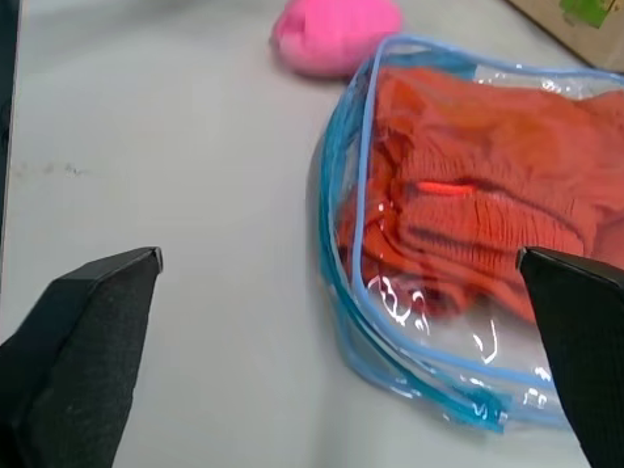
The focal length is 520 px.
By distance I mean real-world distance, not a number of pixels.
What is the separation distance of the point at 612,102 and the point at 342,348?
24.3cm

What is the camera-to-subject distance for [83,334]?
67mm

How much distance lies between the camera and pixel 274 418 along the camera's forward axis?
198mm

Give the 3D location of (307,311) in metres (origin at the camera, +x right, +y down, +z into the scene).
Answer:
(-0.002, 0.034, 0.232)

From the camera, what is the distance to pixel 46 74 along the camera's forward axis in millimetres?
345

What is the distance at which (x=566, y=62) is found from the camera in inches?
17.69

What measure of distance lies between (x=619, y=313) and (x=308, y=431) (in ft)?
0.48

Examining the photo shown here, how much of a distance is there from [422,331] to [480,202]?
0.07 metres

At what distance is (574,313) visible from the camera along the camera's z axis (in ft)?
0.28

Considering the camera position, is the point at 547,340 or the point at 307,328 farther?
the point at 307,328

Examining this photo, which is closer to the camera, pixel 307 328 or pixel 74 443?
pixel 74 443

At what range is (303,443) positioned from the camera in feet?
0.63

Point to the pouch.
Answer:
(463, 401)

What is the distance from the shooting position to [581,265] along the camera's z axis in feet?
0.28

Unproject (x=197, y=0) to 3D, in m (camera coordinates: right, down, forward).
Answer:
(-0.100, -0.203, 0.440)

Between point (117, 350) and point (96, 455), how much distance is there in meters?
0.01

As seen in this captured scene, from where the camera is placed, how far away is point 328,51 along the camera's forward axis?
34.0 cm

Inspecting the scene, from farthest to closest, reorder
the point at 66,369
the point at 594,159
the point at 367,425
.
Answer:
the point at 594,159, the point at 367,425, the point at 66,369
